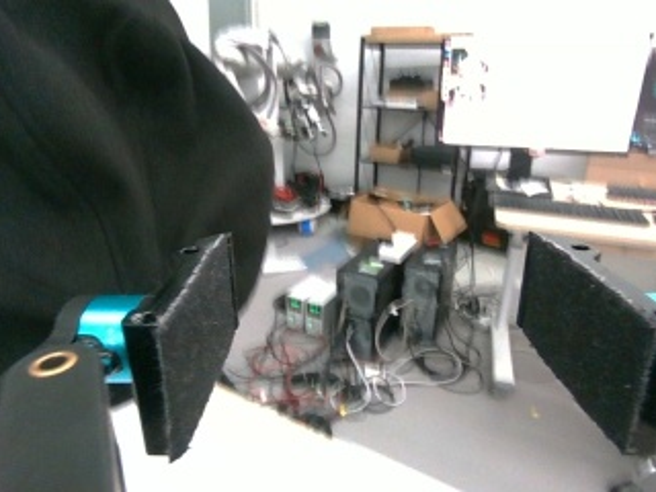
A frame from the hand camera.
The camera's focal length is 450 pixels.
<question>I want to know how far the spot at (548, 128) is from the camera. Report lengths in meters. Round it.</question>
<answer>1.4 metres</answer>
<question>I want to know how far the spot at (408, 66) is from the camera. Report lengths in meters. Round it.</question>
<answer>3.0 metres</answer>
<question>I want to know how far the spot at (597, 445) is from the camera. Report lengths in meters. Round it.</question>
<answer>1.3 metres</answer>
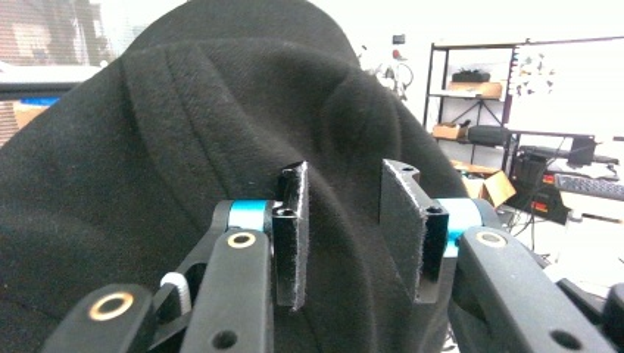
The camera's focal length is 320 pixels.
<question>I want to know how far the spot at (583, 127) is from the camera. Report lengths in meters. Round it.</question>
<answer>1.2 metres</answer>
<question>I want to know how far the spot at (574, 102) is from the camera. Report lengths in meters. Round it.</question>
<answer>1.2 metres</answer>
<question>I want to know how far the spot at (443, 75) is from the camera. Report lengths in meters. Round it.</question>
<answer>2.8 metres</answer>
